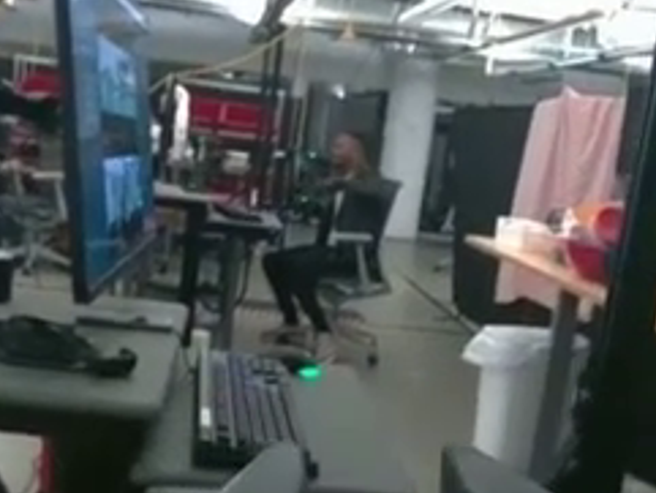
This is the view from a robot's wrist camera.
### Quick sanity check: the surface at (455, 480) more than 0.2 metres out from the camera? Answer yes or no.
No

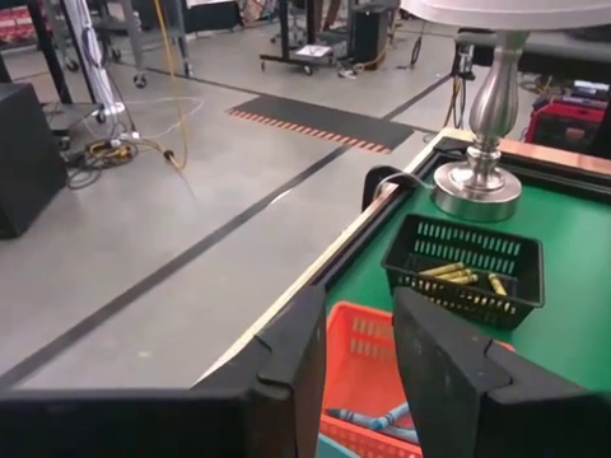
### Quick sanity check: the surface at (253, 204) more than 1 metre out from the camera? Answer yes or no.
Yes

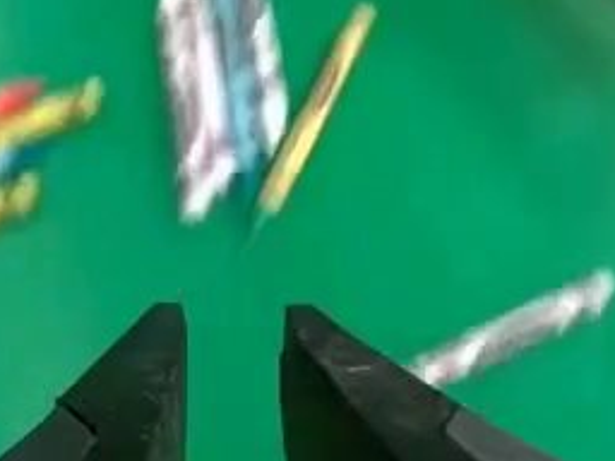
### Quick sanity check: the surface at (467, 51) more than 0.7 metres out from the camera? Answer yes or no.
No

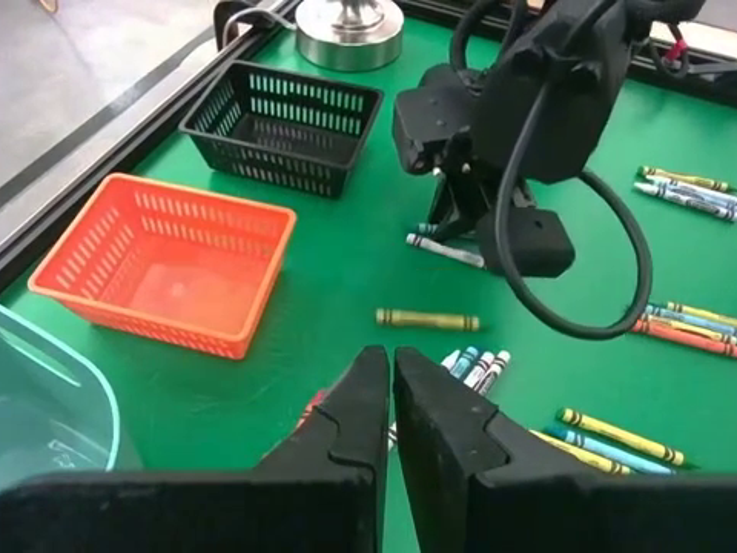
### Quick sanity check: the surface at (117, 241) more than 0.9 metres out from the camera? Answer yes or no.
No

